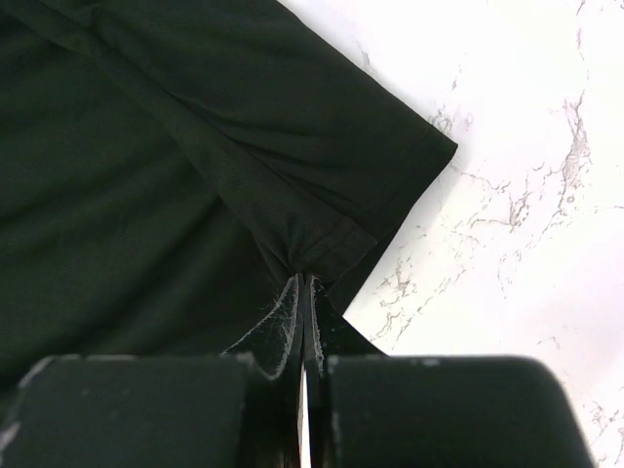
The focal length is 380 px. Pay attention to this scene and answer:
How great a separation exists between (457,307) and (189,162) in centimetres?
17.3

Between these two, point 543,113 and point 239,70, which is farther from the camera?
point 543,113

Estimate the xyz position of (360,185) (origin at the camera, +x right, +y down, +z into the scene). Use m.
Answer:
(0.026, -0.025, 0.196)

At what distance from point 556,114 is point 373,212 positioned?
0.390 feet

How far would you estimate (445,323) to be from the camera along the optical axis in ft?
0.748

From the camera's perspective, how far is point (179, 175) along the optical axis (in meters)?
0.194

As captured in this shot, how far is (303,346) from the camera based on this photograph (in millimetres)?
85

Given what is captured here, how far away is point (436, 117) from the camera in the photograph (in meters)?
0.207

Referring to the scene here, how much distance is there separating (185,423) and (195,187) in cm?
17.6

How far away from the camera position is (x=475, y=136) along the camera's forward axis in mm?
210

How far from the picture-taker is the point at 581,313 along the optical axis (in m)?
0.233

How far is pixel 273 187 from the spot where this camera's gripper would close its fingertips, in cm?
6.1

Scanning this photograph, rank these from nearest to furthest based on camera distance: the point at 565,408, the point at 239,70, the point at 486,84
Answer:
the point at 565,408 → the point at 239,70 → the point at 486,84

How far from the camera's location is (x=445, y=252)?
220 millimetres

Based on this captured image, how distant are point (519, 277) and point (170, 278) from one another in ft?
0.656

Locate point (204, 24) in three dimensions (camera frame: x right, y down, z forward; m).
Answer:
(-0.050, -0.099, 0.178)

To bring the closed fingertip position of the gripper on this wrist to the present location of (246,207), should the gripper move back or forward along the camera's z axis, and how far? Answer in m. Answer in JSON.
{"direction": "forward", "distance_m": 0.041}

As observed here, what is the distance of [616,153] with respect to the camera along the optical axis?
21.7 cm

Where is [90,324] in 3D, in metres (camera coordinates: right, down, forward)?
(-0.115, 0.047, 0.197)

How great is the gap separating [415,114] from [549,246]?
0.115 meters

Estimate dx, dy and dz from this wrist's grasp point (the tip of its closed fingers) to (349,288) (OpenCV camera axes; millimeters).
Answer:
(24, 10, 68)

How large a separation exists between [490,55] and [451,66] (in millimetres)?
22

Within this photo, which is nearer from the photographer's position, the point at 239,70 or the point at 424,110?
the point at 239,70

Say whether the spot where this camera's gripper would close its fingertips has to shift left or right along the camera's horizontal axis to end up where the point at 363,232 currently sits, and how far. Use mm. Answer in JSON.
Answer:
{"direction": "right", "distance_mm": 29}

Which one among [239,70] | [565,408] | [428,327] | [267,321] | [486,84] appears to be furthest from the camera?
[428,327]

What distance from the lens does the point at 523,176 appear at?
0.707 feet
